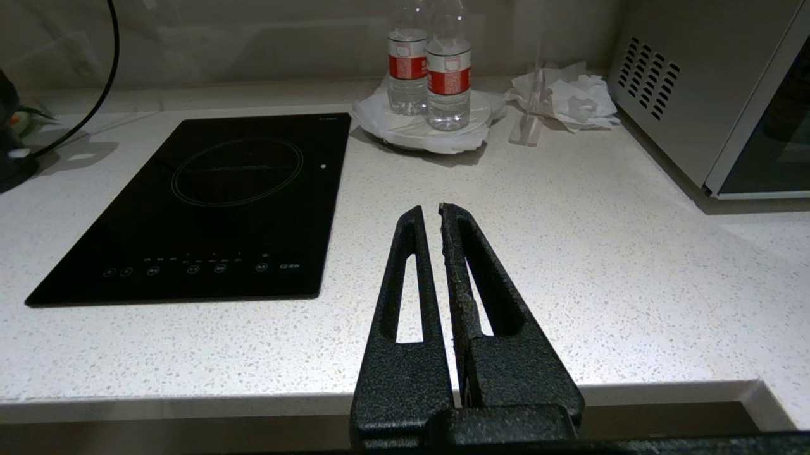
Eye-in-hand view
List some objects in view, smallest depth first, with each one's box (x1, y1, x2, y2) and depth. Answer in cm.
silver microwave oven: [609, 0, 810, 199], 47.8 cm
black induction cooktop: [26, 114, 351, 306], 53.8 cm
clear plastic water bottle: [427, 0, 471, 131], 55.4 cm
clear plastic water bottle: [389, 0, 428, 116], 61.0 cm
crumpled white tissue: [351, 76, 506, 154], 66.0 cm
crumpled white tissue: [507, 61, 621, 133], 67.8 cm

